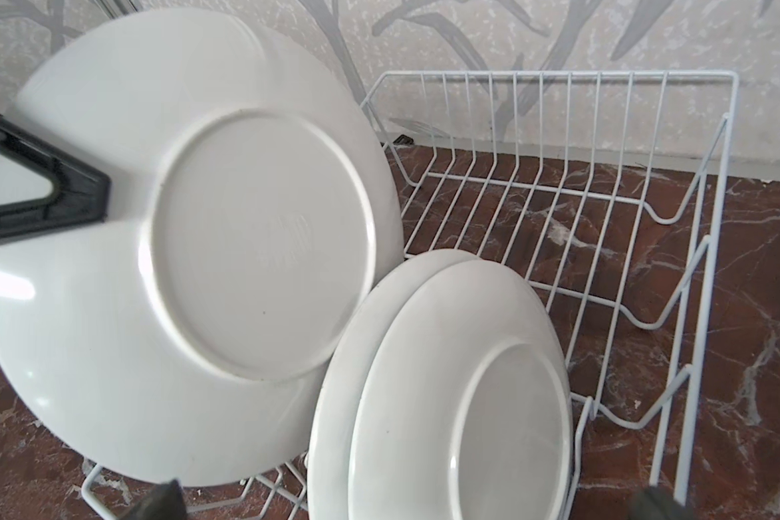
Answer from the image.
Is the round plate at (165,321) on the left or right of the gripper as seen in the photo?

Left

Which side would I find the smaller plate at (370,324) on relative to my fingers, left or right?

Left

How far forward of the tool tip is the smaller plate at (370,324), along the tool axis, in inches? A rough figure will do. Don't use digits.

Four inches

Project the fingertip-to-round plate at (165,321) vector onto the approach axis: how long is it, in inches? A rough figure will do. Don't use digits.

Three inches

